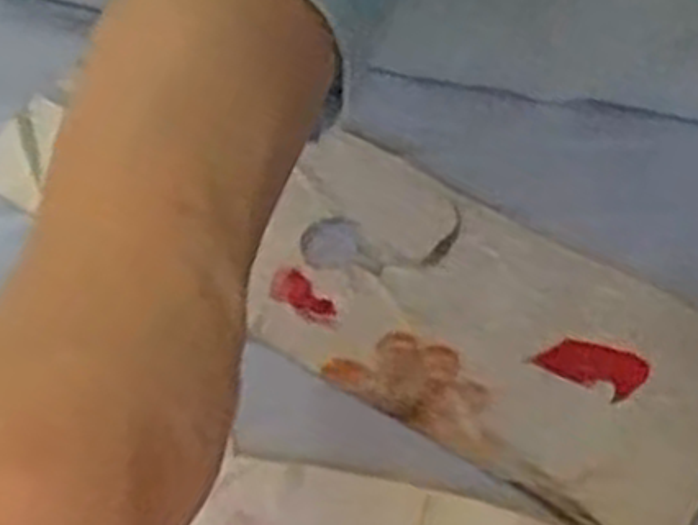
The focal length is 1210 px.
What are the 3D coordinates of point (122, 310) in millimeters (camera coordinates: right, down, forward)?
(-34, 7, 191)

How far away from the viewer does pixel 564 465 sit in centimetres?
35.3

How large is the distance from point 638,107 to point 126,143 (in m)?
0.238

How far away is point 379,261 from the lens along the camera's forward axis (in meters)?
0.387

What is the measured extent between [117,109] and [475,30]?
204 millimetres

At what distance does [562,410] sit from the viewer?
362mm

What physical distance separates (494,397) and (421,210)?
0.071 m

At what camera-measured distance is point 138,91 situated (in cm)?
23.2

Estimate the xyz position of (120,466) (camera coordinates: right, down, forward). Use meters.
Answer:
(-0.029, 0.026, 0.166)

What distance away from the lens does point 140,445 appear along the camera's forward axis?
0.170 metres

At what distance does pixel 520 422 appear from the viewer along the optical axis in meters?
0.361

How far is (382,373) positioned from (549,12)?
0.140 meters

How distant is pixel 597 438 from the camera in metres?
0.357

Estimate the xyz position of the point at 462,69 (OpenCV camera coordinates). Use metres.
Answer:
(0.039, -0.066, 0.409)

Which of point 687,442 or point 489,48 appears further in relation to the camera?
point 489,48

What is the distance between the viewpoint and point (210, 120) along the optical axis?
0.234m

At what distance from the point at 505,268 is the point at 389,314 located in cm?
4.2

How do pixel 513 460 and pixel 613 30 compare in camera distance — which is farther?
pixel 613 30

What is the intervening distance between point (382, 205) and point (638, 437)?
0.112 meters

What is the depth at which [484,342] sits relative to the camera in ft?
1.231
